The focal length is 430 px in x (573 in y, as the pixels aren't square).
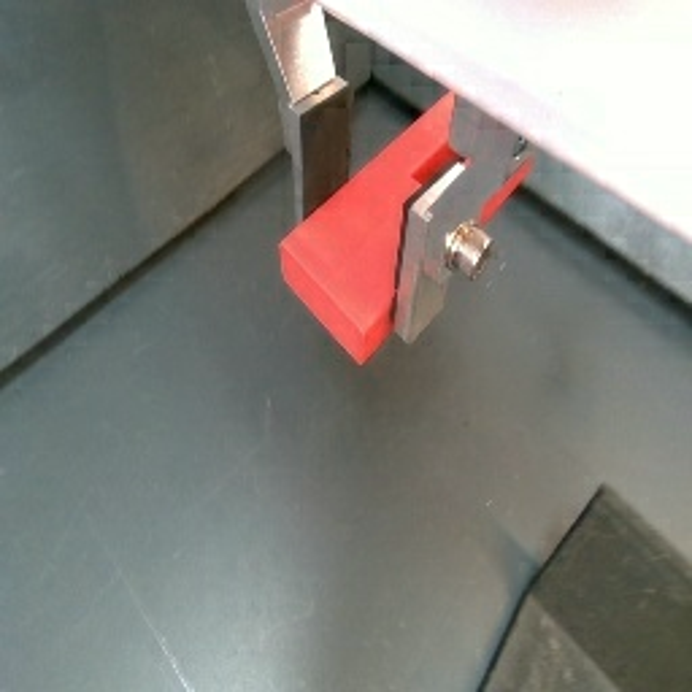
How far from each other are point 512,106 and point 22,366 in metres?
0.220

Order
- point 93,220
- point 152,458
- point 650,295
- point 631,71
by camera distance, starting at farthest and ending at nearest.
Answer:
point 650,295, point 93,220, point 152,458, point 631,71

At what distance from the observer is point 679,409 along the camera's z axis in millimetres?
199

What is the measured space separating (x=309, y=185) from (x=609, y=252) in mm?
181

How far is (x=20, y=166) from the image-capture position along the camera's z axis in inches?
7.22

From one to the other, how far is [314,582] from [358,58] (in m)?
0.243

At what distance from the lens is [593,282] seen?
230 mm

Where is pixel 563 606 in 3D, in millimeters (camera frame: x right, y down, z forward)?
(81, 70, 151)

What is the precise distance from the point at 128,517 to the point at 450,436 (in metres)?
0.138

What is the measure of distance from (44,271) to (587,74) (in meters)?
0.215

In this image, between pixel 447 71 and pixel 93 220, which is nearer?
pixel 447 71

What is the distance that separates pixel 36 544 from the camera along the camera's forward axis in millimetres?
164

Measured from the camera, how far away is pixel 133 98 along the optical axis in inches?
8.11

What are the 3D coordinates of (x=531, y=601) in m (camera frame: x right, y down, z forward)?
(0.071, 0.070, 0.155)

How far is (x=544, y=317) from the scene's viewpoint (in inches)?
8.61

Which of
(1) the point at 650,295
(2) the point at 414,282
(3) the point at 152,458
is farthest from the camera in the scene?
(1) the point at 650,295

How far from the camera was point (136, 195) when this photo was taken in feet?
0.690

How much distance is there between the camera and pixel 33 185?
0.612 ft

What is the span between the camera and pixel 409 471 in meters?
0.182

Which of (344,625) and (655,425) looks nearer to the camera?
(344,625)

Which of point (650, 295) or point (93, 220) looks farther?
point (650, 295)

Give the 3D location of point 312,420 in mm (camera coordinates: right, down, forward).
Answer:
(-11, 24, 190)

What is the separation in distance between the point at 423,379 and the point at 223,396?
0.306ft
